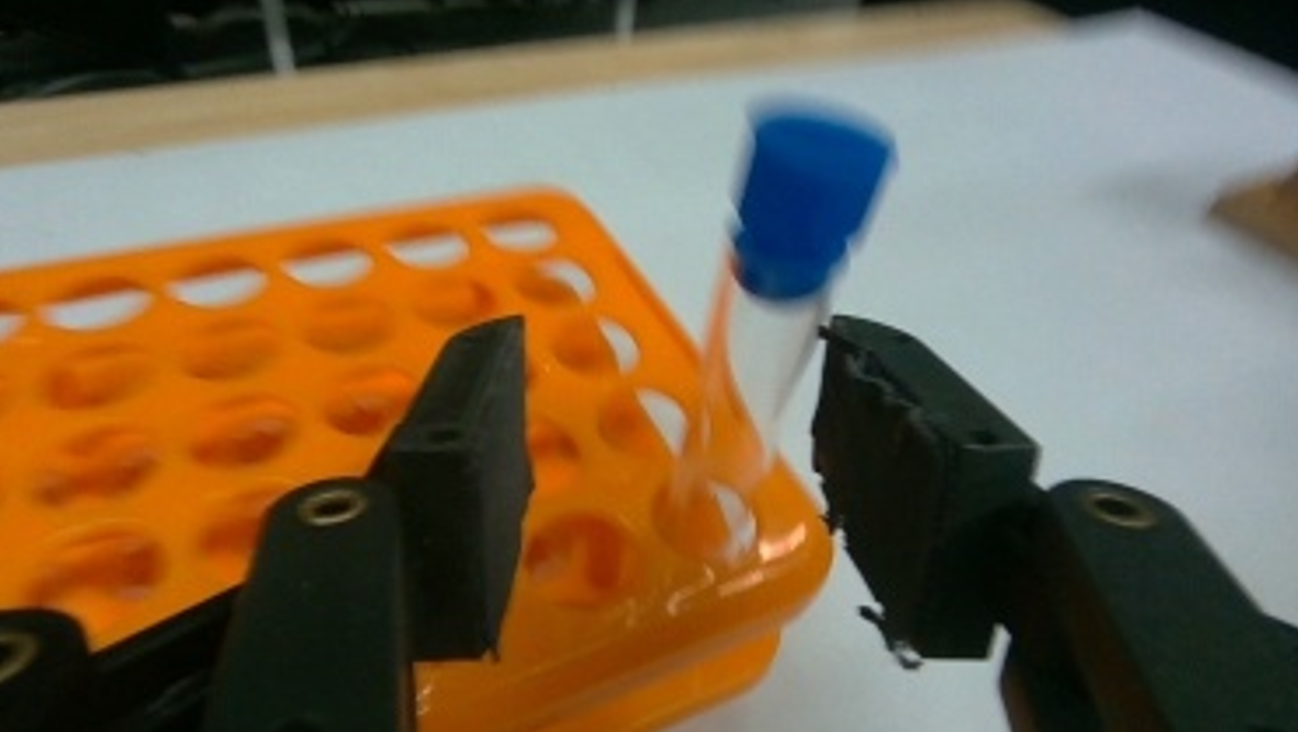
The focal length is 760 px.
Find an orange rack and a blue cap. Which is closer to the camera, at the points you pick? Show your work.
Orange rack: at (113, 397), depth ≈ 13.6 cm
Blue cap: at (823, 152), depth ≈ 8.1 cm
Depths: 8.1 < 13.6
Answer: blue cap
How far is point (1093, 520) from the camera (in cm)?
6.5
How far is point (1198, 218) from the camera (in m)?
0.318
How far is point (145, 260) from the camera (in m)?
0.161
